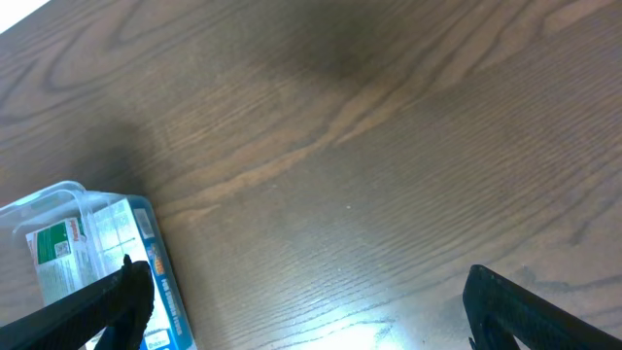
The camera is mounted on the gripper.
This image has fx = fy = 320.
Which way is the container seen at x=109, y=218 from the fingertips, left or right, and how far? left by 0.206 meters
What advance is still needed to bring the fingertips level with the container seen at x=109, y=218? 0.201 meters
